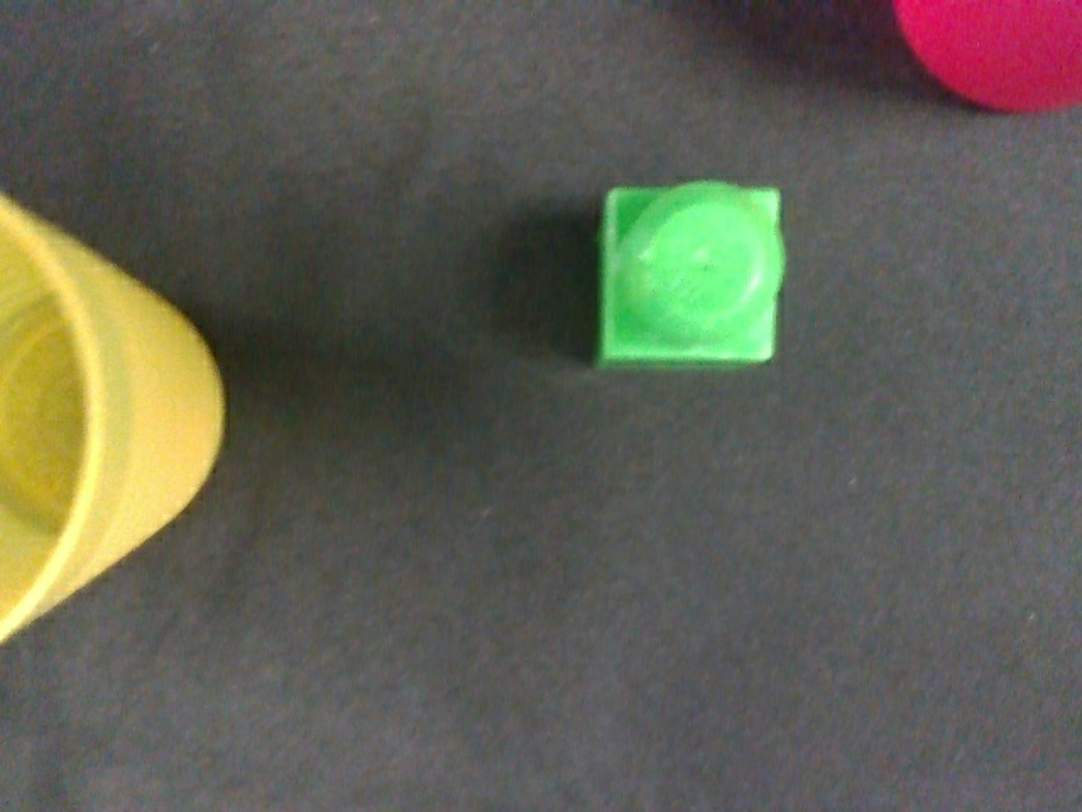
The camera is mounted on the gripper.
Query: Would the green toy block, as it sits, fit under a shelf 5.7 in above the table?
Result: yes
